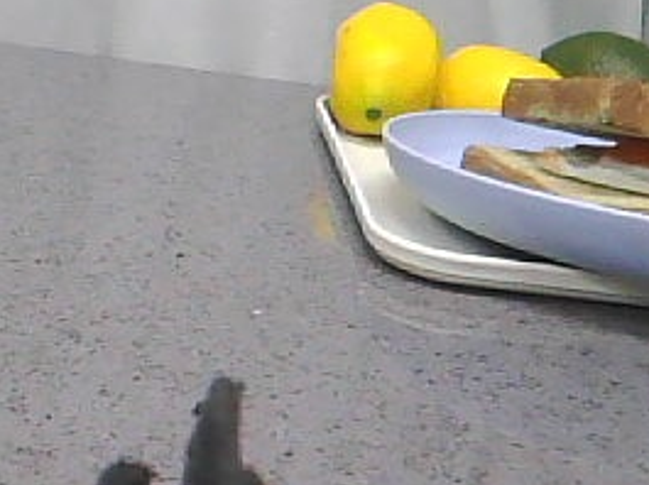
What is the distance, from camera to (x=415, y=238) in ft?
1.67

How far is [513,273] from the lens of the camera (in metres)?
0.46

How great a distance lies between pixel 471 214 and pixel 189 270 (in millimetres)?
111

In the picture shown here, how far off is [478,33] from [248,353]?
0.47 m

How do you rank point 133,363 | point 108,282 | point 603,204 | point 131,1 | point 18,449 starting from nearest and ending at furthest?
point 18,449
point 133,363
point 108,282
point 603,204
point 131,1

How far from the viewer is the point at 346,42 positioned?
65.8 centimetres

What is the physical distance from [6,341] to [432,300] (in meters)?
0.17

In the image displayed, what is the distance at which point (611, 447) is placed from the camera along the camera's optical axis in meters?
0.36

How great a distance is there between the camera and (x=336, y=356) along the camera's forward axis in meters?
0.39

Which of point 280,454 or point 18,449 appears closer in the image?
point 18,449

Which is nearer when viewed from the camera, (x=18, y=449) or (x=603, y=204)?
(x=18, y=449)

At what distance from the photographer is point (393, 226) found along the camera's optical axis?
1.704 feet

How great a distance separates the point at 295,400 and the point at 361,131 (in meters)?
0.32

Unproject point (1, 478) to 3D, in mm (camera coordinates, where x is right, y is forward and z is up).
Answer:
(-80, 290, -59)

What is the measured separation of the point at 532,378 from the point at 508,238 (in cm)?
7.7

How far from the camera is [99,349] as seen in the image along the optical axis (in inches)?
14.44

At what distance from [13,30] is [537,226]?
0.43 metres

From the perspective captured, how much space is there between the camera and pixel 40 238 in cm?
44.8

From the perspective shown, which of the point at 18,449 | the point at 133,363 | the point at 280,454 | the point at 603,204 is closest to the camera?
the point at 18,449

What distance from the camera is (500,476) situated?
0.34 metres

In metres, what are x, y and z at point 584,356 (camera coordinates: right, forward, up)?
(0.089, 0.429, -0.040)

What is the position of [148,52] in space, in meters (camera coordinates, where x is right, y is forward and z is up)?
(-0.114, 0.776, 0.123)

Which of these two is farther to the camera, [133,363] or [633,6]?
[633,6]
